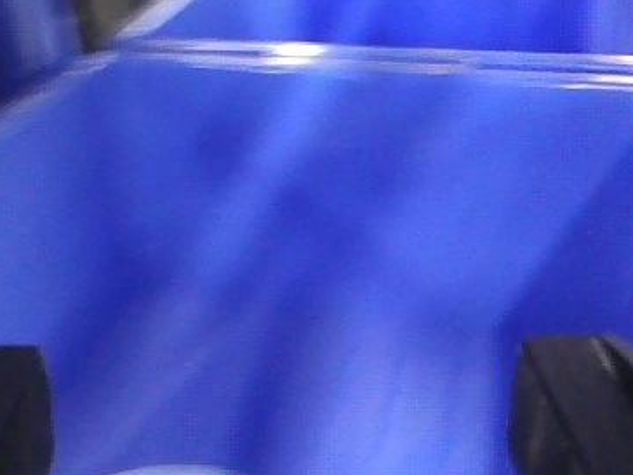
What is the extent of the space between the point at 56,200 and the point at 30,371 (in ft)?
1.286

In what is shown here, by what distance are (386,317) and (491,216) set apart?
92mm

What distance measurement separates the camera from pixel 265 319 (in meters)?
0.548

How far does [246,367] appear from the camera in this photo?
1.676 feet

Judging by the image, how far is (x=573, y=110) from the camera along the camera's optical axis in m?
0.470

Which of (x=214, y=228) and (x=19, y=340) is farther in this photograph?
(x=214, y=228)

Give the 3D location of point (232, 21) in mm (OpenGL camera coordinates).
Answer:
(-73, 186, -727)

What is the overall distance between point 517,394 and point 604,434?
0.061ft

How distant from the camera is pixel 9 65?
30.42 inches

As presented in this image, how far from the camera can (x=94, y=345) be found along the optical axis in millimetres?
530

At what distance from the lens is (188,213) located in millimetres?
556

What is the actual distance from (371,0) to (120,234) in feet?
1.457

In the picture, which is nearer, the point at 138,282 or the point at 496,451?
the point at 496,451

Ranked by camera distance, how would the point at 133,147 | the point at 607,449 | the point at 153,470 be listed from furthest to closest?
1. the point at 133,147
2. the point at 153,470
3. the point at 607,449

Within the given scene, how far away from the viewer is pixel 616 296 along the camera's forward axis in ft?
1.650

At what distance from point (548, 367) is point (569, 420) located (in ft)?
0.033

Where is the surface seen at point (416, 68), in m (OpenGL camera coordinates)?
(0.057, 0.096, -0.487)

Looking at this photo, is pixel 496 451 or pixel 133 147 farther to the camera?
pixel 133 147

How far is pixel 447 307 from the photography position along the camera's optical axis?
534 millimetres

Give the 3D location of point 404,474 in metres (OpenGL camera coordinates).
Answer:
(0.043, -0.116, -0.443)

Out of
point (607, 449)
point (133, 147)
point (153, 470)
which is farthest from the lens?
point (133, 147)

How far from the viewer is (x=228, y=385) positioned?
50.1cm

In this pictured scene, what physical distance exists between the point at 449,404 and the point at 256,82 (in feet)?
0.701
